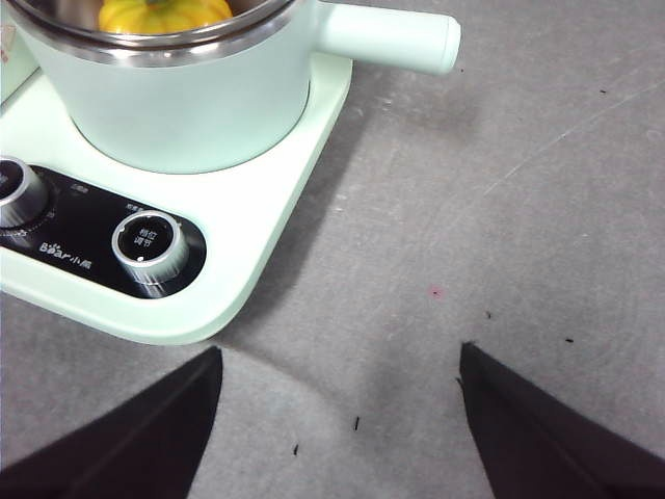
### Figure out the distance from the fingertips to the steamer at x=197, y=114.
The steamer at x=197, y=114 is 167mm away.

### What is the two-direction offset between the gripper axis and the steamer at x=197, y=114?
Go 73mm to the left and 49mm up.

